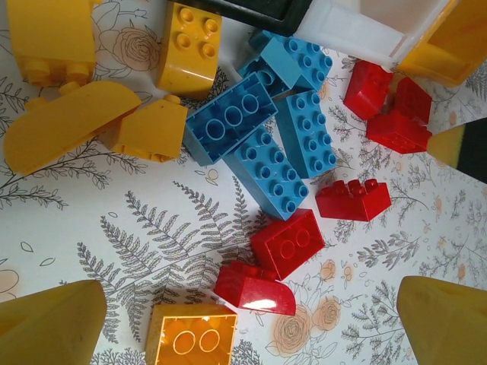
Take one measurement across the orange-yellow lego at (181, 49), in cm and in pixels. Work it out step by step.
Actual size ≈ 3.3 cm
Edges: (162, 47), (218, 54)
Size in the image = √((218 - 162)² + (54 - 47)²) = 56 px
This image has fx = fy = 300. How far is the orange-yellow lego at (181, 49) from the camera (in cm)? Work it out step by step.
Depth = focal length · actual size / size in the image = 300 · 3.3 / 56 = 17.7 cm
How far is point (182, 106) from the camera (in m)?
0.161
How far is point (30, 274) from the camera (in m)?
0.149
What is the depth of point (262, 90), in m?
0.199
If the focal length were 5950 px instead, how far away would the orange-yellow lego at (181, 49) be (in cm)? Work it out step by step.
Depth = focal length · actual size / size in the image = 5950 · 3.3 / 56 = 350.6 cm
